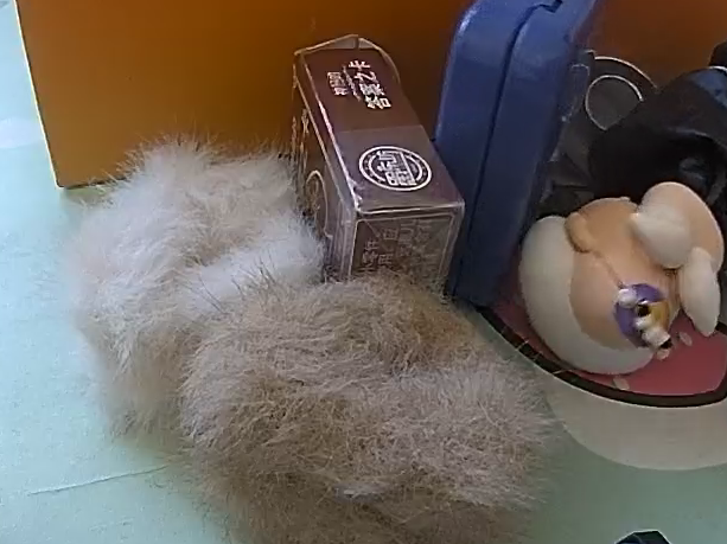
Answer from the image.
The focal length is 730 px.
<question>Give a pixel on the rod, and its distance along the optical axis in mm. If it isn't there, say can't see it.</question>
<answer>can't see it</answer>
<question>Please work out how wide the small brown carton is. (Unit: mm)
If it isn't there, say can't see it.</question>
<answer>around 26 mm</answer>
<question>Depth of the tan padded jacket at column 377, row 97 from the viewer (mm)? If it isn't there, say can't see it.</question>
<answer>can't see it</answer>
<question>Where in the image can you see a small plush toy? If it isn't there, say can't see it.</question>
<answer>column 630, row 272</answer>
